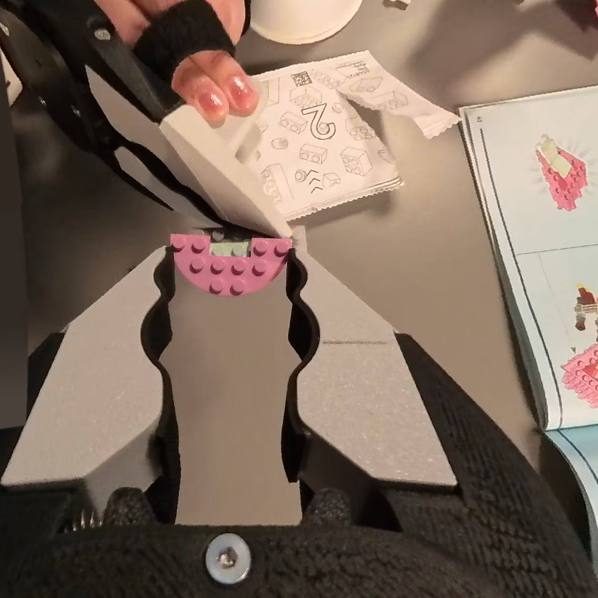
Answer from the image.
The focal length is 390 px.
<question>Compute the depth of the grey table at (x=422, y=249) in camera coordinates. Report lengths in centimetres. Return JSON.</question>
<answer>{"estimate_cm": 25.3}</answer>
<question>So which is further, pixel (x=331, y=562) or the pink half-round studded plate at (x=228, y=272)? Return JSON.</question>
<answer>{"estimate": "pink half-round studded plate at (x=228, y=272)"}</answer>
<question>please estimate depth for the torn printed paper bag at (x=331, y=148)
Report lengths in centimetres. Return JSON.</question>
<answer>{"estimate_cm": 24.4}</answer>
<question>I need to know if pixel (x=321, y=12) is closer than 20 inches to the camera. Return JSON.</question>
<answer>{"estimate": true}</answer>
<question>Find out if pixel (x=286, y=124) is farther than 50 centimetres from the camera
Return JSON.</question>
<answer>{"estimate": false}</answer>
